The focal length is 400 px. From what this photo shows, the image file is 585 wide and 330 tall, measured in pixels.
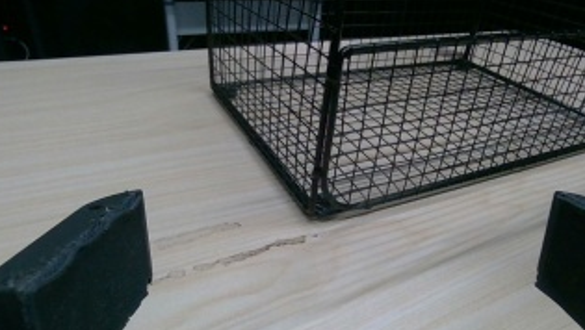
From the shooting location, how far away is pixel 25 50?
1.370 metres

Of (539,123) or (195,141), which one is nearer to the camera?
(195,141)

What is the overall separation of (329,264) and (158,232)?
96 mm

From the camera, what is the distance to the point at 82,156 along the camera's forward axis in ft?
0.937

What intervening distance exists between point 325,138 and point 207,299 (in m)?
0.096

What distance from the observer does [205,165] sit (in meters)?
0.282

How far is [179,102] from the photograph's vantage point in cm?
36.6

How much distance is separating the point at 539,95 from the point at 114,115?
0.426m

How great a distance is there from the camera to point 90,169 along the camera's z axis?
10.76 inches

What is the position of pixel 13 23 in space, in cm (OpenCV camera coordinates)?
(-88.4, -45.1, 132.3)

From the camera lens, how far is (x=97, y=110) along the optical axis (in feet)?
1.138

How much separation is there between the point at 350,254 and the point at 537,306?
0.096m

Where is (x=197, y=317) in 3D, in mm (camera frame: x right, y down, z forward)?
(-42, 69, 180)

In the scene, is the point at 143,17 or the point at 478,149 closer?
the point at 478,149

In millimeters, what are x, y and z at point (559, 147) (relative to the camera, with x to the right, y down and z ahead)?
(228, -15, 334)

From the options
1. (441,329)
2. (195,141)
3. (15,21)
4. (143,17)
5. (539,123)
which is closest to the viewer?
(441,329)

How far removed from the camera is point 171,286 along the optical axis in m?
0.194

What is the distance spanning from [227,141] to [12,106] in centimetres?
19.0

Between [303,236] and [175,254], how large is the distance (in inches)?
2.74

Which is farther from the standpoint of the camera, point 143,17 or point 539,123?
point 143,17

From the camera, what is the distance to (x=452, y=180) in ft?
0.893

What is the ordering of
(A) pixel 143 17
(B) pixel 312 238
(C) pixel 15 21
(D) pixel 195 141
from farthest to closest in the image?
(A) pixel 143 17
(C) pixel 15 21
(D) pixel 195 141
(B) pixel 312 238

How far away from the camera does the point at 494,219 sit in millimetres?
248
